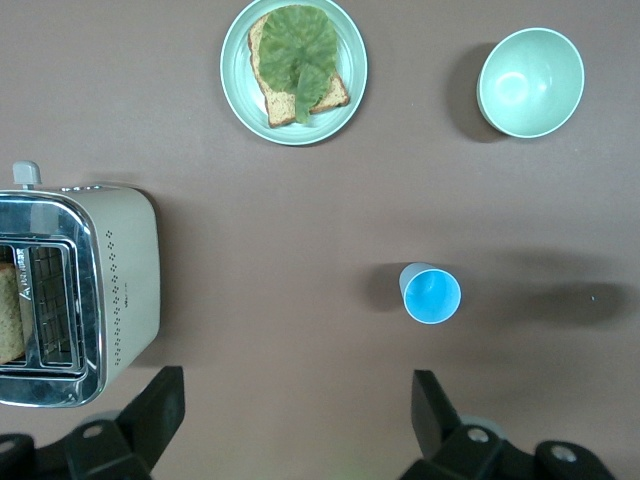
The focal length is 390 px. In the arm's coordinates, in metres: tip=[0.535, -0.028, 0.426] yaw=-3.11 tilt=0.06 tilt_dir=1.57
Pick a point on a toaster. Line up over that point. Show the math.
Toaster: pixel (80, 300)
Going straight down, the gripper lands at: (317, 242)
Offset right in the image ≈ -0.259 m
Offset up in the image ≈ -0.033 m
Image right, in the arm's axes = (cos(yaw), sin(yaw)) = (cos(-3.11), sin(-3.11)) = (-1.000, -0.032)
Image up, in the arm's axes = (-sin(yaw), cos(yaw)) = (0.032, -1.000)
Move = offset right × image right + offset up × image up = -0.259 × (-1.000, -0.032) + (-0.033) × (0.032, -1.000) = (0.258, 0.041) m
Target = tip + move = (0.535, -0.028) + (0.258, 0.041) = (0.793, 0.013) m
Distance to move = √(0.258² + 0.041²) = 0.261 m
Lined up already (within 0.02 m)? 0.261 ≥ 0.02, so no
